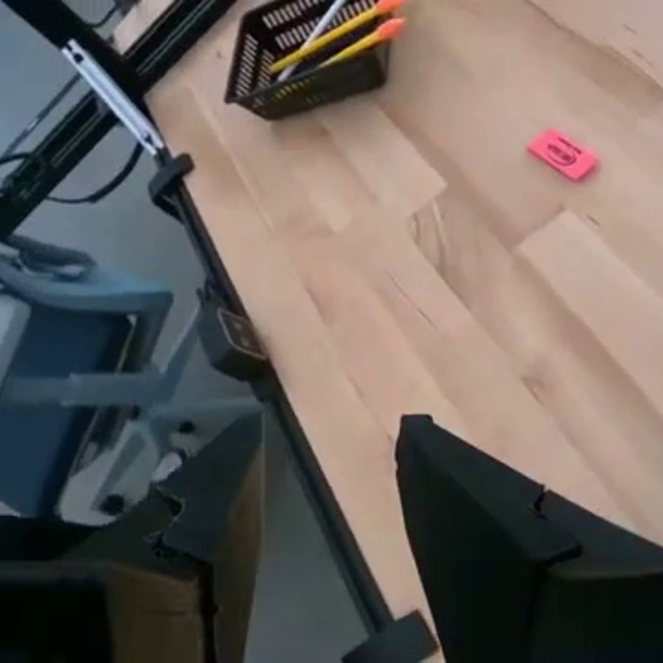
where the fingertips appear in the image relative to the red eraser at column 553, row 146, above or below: Below.
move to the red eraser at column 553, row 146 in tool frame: 180 millimeters to the right / 33 millimeters up / 340 millimeters forward.
